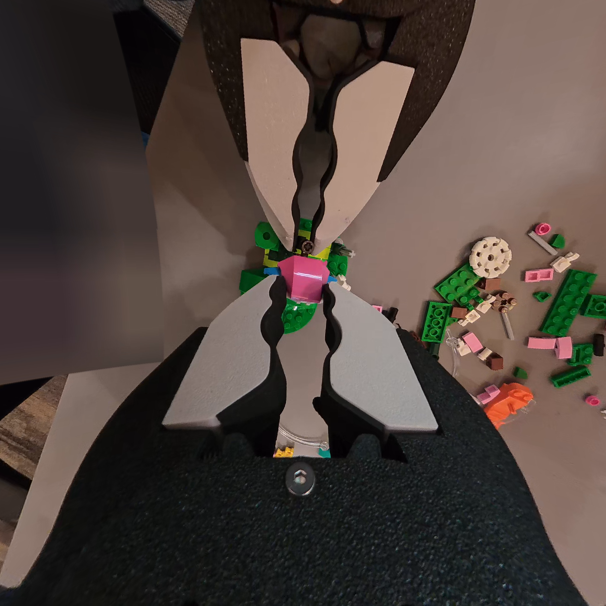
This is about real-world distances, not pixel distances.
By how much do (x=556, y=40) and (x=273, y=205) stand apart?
7.62 inches

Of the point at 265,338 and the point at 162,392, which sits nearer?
the point at 162,392

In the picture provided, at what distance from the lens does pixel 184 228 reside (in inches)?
8.14

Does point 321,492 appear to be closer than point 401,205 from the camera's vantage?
Yes

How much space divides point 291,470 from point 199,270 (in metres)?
0.195

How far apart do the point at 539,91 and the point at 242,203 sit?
202 millimetres

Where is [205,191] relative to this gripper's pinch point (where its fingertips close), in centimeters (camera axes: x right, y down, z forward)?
(-7.5, -7.6, 5.4)

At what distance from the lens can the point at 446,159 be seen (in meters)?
0.171

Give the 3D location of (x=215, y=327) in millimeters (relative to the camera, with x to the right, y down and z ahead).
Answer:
(-32, 9, 93)

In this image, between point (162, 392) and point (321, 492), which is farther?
point (162, 392)

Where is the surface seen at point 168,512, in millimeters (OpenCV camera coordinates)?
(-24, 37, 45)

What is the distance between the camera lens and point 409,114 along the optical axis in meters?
0.102

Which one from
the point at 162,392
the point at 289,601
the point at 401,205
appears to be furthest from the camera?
the point at 401,205

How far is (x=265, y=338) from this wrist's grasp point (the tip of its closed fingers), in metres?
0.058

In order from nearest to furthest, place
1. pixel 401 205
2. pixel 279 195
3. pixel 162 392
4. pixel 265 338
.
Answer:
pixel 162 392 < pixel 265 338 < pixel 279 195 < pixel 401 205

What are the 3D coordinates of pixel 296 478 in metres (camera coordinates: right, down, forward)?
(-0.001, 0.036, 0.051)

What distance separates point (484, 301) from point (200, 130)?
0.244 meters

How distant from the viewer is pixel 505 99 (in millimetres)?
159

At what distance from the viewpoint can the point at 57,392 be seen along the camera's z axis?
3.991 feet

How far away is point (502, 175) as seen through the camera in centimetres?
17.0

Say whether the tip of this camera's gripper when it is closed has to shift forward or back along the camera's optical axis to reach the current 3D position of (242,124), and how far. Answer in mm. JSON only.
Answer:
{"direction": "back", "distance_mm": 35}

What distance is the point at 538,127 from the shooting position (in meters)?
0.160

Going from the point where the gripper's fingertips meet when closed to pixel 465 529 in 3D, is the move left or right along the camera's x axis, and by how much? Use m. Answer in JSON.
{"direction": "right", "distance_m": 0.027}

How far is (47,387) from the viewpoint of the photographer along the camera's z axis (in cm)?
121.8

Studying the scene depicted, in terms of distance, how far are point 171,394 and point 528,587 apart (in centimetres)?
7.8

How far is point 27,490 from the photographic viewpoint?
0.347 metres
